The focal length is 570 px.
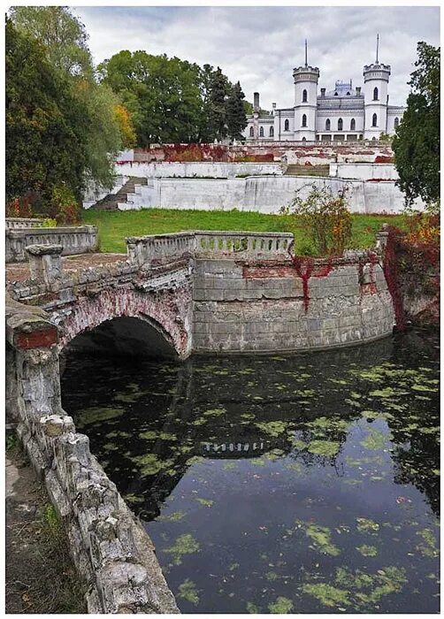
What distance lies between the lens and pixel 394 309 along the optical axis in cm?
2178

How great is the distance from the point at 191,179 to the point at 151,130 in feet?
61.3

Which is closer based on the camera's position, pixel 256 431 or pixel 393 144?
pixel 256 431

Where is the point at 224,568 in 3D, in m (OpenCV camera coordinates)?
(0.03, 3.80, 8.39)

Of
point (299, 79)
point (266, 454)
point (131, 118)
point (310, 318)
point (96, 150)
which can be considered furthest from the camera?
point (299, 79)

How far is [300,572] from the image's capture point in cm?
834

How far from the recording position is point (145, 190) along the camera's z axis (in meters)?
38.9

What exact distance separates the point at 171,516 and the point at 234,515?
3.56ft

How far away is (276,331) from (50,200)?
14.5 m

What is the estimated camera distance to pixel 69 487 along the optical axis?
5.19 meters

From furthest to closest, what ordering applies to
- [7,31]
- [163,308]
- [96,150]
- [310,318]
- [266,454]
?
[96,150] → [7,31] → [310,318] → [163,308] → [266,454]

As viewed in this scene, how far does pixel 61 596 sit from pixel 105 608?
788 millimetres

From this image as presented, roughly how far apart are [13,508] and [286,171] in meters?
39.9

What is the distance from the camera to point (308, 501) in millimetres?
10273

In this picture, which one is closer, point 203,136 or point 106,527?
point 106,527

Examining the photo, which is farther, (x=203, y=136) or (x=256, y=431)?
(x=203, y=136)

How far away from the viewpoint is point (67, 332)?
1134cm

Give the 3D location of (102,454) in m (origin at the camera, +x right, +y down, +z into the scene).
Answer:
(-2.42, 2.92, 11.55)

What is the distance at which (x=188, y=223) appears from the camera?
3206cm

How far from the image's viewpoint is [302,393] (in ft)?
50.1

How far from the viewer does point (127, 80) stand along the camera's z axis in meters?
56.6

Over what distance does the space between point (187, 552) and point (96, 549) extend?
4876mm

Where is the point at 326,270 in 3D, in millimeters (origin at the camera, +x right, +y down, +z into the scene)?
(3474, -1305, 18938)
